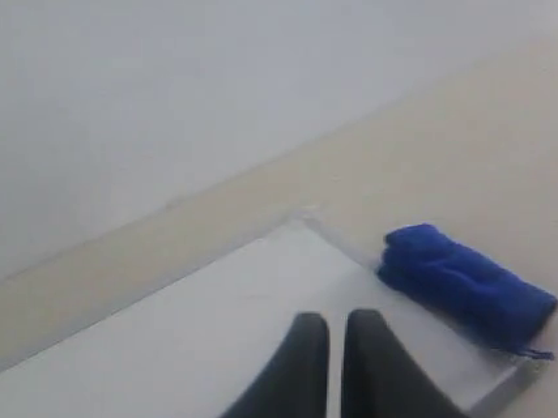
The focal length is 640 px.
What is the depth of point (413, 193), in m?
0.723
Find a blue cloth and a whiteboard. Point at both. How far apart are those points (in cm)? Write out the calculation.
Blue cloth: at (464, 281), depth ≈ 55.9 cm
Whiteboard: at (119, 376), depth ≈ 53.7 cm
Gap across the image ≈ 30.1 cm
Depth gap = 55.9 - 53.7 = 2.2 cm
Straight-line distance = √(gap across the image² + depth gap²) = √(30.1² + 2.2²) = 30.2 cm
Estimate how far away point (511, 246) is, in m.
0.644
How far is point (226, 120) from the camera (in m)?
0.701
